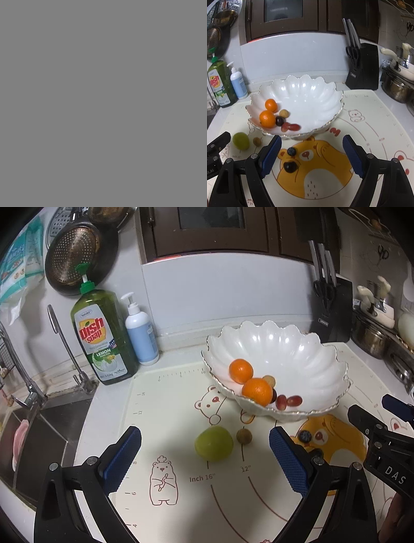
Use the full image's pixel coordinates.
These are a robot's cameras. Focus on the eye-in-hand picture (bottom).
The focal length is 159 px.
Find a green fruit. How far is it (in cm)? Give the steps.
Position in the image: (214, 442)
Edges: (199, 456), (230, 433)
Apparent span = √((230 - 199)² + (456 - 433)²) = 39 px
Actual span ≈ 4.7 cm
Distance = focal length × actual span / apparent span = 159 × 4.7 / 39 = 19.2 cm
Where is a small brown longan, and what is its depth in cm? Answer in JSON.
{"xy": [243, 436], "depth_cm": 20.4}
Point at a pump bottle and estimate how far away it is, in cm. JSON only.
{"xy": [141, 331], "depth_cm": 32.3}
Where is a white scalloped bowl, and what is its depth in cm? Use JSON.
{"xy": [297, 351], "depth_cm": 33.1}
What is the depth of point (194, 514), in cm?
14.4
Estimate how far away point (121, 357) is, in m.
0.318
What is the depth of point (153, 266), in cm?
28.9
